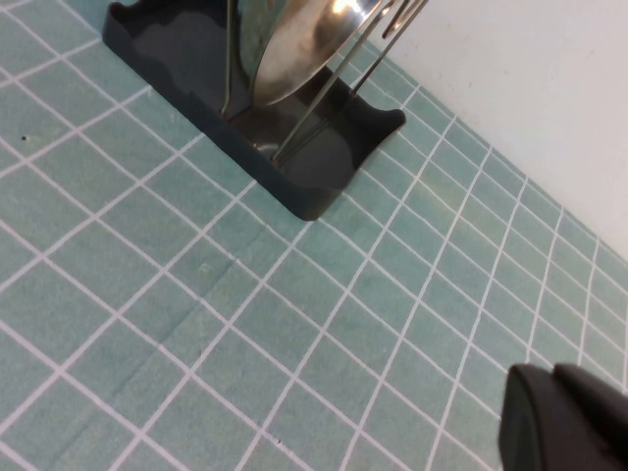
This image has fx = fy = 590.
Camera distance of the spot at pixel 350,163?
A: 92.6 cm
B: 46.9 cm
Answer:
B
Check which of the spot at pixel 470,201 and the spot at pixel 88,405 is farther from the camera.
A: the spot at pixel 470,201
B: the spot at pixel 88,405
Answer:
A
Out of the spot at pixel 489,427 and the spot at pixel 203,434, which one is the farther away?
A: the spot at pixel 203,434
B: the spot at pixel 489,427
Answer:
B
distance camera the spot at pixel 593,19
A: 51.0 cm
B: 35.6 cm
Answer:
A
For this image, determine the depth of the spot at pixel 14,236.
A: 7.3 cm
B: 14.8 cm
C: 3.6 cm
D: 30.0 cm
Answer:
D
